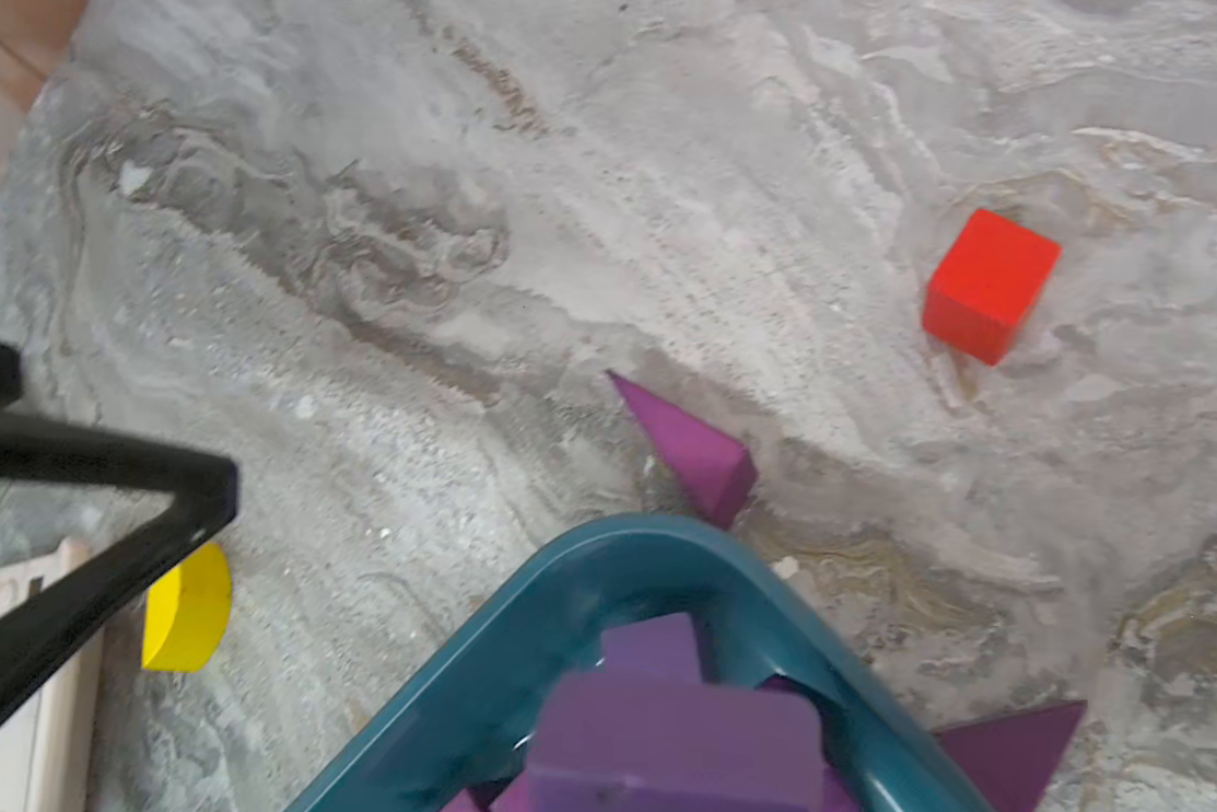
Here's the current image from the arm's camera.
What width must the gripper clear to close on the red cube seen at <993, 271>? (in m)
0.030 metres

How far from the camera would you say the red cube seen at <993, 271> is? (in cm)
23.3 centimetres

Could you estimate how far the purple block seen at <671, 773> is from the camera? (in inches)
2.9 inches

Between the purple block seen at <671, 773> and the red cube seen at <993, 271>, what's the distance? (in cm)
21.1 centimetres

